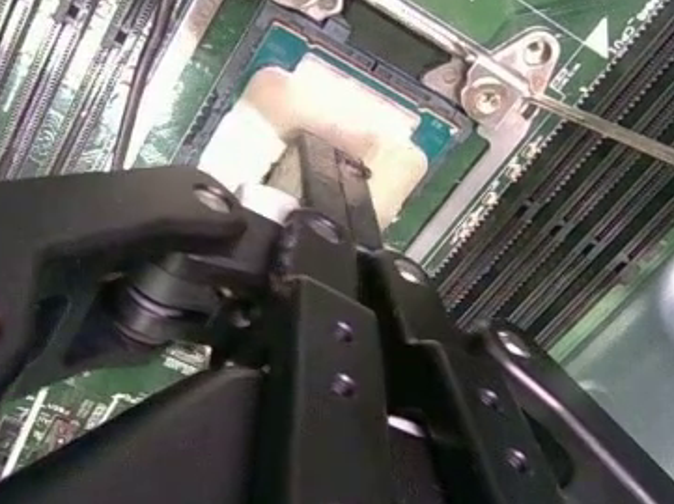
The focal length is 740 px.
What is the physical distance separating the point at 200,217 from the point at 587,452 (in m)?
0.064

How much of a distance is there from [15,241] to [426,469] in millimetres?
54

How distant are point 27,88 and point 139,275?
71mm

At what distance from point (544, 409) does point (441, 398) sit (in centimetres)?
2.4

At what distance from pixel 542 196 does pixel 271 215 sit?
2.99 inches

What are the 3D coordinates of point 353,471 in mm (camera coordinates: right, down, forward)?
(1, 21, 71)

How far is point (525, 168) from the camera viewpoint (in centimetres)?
17.3

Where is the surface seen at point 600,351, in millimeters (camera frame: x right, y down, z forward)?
(68, 26, 199)

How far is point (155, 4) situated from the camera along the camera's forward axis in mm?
144

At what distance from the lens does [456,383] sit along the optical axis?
0.318 ft

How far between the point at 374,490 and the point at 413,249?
113mm

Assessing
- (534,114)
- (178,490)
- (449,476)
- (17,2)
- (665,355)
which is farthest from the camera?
(665,355)

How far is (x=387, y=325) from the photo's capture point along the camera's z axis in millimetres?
114

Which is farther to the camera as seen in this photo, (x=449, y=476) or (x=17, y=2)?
(x=17, y=2)

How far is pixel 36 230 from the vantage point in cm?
8.2

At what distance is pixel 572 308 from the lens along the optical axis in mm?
195

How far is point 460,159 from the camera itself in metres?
0.170

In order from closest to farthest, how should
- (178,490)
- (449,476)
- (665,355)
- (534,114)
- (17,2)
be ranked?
(178,490), (449,476), (17,2), (534,114), (665,355)

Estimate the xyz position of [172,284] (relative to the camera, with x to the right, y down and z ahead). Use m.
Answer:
(-0.023, 0.005, 0.104)

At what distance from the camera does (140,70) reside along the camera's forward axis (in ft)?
0.494

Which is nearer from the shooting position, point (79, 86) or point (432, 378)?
point (432, 378)

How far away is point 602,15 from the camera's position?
0.155m

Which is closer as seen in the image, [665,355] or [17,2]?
[17,2]
